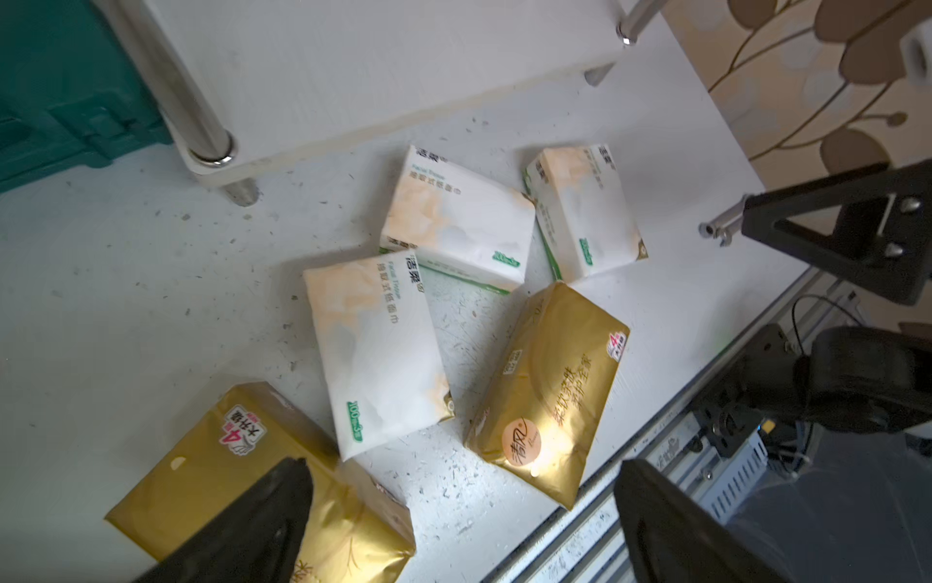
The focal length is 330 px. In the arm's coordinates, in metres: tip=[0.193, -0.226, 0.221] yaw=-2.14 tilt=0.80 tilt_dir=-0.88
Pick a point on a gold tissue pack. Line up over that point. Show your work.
Gold tissue pack: at (550, 384)
Where the gripper would land: (400, 425)
Offset right in the image ≈ 0.114 m
Offset up in the image ≈ 0.026 m
Image right, in the arm's axes = (cos(yaw), sin(yaw)) = (cos(-2.14), sin(-2.14)) = (-0.539, -0.842)
Image up, in the arm's axes = (-sin(yaw), cos(yaw)) = (0.842, -0.539)
Move = offset right × image right + offset up × image up = 0.114 × (-0.539, -0.842) + 0.026 × (0.842, -0.539) = (-0.040, -0.110) m
Target = tip + move = (0.193, -0.226) + (-0.040, -0.110) = (0.153, -0.336) m
Length of the move = √((-0.040)² + (-0.110)²) = 0.117 m
Lined up before moving (within 0.02 m)? 0.117 ≥ 0.02, so no
